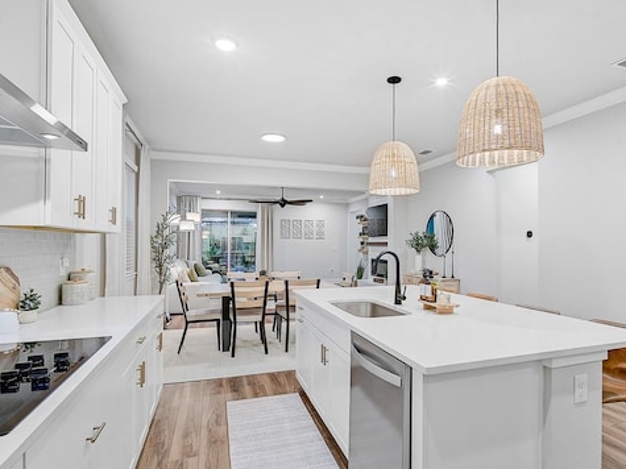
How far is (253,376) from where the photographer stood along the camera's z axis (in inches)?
152

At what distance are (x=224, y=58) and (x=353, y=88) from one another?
1160mm

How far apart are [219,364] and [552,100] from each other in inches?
173

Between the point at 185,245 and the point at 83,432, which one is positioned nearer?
the point at 83,432

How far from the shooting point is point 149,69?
3279mm

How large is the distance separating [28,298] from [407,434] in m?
2.06

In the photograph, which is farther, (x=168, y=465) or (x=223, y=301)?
(x=223, y=301)

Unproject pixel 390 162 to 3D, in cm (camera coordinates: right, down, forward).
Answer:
(61, -55, 293)

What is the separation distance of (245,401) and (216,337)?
2200 mm

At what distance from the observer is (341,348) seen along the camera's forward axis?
7.29 ft

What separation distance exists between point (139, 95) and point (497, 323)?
3.75 meters

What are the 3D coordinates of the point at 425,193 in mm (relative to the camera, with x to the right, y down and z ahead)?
(1994, -731, 6634)

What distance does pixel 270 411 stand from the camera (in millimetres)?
3016

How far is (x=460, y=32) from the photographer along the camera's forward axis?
2.49 m

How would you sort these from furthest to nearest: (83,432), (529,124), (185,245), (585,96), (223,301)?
1. (185,245)
2. (223,301)
3. (585,96)
4. (529,124)
5. (83,432)

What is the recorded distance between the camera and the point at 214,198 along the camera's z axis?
35.0 ft

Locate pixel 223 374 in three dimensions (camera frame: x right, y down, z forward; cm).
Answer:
(-88, 141, 391)

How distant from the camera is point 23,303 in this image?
215 cm

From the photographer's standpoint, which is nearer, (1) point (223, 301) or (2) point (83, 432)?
(2) point (83, 432)

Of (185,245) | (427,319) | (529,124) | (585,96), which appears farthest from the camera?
(185,245)

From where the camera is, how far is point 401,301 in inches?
105

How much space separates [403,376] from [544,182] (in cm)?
362

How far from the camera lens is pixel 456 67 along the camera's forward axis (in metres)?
3.01
